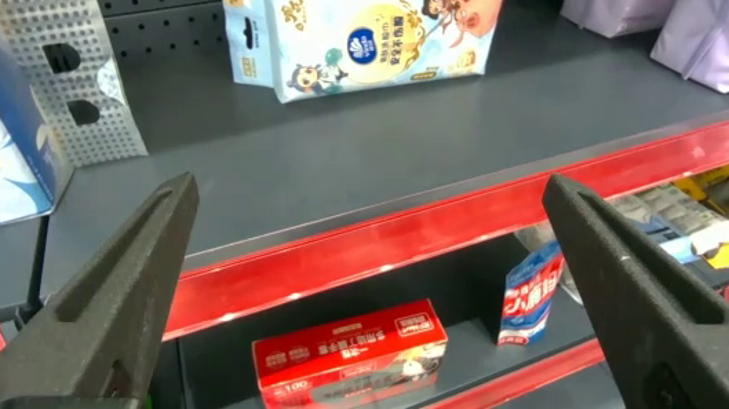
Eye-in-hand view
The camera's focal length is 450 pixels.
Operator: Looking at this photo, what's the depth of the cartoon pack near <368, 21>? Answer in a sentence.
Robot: The cartoon pack near <368, 21> sits about 376 millimeters away.
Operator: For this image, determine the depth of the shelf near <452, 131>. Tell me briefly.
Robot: Depth: 382 millimeters.
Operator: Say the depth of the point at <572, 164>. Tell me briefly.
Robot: Estimated at 358 millimeters.
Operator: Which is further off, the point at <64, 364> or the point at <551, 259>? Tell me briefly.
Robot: the point at <551, 259>
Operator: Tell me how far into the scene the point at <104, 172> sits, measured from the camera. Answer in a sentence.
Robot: The depth is 338 millimeters.
